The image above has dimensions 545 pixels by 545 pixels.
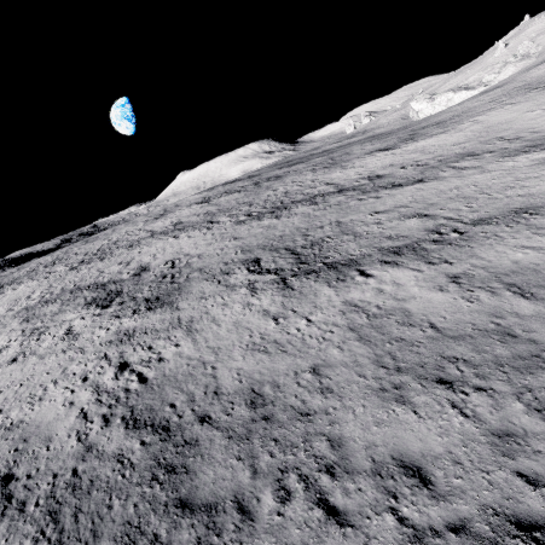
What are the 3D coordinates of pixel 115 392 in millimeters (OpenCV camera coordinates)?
(-6425, 4841, 16816)

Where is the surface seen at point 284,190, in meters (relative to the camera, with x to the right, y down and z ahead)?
(1.59, -10.53, 48.19)

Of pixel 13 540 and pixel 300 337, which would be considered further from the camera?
pixel 300 337

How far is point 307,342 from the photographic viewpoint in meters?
15.4

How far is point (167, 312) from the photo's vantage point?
2307cm

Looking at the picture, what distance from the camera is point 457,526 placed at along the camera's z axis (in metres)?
8.01

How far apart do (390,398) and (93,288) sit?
103ft

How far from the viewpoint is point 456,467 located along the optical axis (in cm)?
907

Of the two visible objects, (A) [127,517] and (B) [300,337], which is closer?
(A) [127,517]

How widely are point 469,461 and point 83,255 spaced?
5981 cm

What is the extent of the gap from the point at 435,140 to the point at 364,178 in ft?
36.6

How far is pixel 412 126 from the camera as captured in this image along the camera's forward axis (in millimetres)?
63543

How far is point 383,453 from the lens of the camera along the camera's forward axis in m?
9.99

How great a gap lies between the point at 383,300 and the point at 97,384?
13.0 m

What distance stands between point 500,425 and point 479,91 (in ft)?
268

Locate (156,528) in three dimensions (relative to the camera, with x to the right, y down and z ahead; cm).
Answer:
(-283, 627, 1030)

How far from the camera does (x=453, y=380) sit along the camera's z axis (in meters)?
11.3

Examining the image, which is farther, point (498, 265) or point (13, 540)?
point (498, 265)

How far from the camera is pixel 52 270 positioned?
57.3 m

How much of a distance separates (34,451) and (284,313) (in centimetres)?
1062

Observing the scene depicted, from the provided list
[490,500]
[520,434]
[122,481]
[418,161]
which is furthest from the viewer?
[418,161]

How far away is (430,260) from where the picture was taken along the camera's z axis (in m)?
18.2

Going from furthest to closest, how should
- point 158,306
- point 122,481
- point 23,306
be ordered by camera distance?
point 23,306 → point 158,306 → point 122,481
